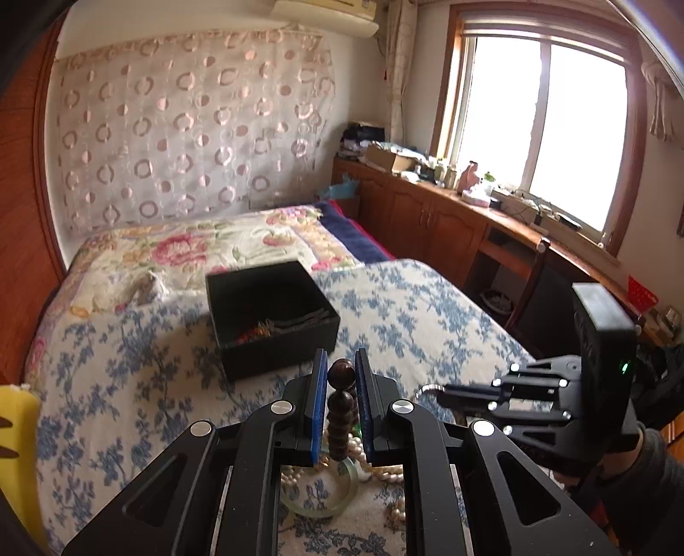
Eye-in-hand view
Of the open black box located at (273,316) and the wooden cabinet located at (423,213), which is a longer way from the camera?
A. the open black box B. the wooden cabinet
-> B
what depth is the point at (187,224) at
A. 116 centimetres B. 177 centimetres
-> A
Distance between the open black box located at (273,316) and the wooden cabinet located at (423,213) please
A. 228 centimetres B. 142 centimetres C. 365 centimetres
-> B
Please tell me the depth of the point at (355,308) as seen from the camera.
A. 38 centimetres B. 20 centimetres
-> A
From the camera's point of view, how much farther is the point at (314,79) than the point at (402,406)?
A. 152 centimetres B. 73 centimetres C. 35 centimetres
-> A
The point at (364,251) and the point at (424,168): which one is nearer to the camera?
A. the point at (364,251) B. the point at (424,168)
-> A
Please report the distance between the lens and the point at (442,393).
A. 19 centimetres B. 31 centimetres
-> A
